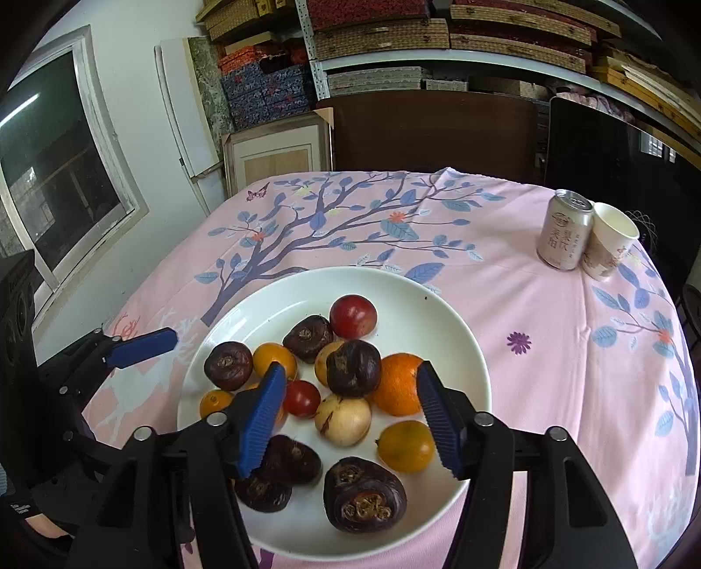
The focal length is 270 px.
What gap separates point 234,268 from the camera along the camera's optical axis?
0.373m

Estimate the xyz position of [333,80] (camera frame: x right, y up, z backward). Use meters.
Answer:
(-0.083, 0.942, -0.882)

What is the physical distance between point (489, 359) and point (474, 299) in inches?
2.91

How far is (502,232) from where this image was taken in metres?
0.331

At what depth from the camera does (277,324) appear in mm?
269

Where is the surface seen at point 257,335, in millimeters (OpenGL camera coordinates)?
(-97, -38, -263)

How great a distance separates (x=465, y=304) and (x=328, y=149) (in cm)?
100.4

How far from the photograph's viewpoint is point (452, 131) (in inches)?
32.61

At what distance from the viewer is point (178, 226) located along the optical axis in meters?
1.150

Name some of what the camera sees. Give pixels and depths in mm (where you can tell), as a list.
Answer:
- drink can (565, 230): 234 mm
- pale fruit (343, 420): 167 mm
- paper cup (611, 241)
- dark bulb (353, 368): 166 mm
- white plate (438, 315): 224 mm

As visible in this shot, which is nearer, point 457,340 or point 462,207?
point 457,340

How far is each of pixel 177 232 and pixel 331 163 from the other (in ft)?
2.792

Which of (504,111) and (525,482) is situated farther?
(504,111)

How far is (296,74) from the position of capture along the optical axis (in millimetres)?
918

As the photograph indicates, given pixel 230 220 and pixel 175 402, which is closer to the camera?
pixel 175 402

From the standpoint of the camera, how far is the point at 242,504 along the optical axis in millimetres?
146

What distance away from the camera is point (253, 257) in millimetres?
381

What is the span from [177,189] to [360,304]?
1.358 metres
